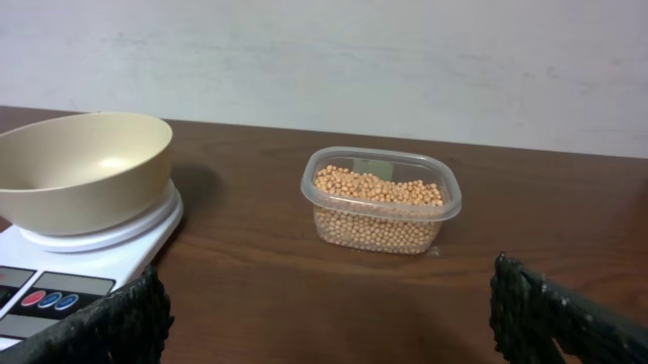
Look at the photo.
> If this photo were flipped vertically, which side would the bowl near (86, 162) be on, left or right?
left
> If you push the scale near (62, 271) toward the centre of the photo, on which side of it are you, right or left?
left
> To move the scale near (62, 271) off the picture by the shortest route, should it be slid left or right?
left
> If each half of the frame held a separate inventory, which half's inventory, left or right, would contain the bowl near (86, 162)?
left
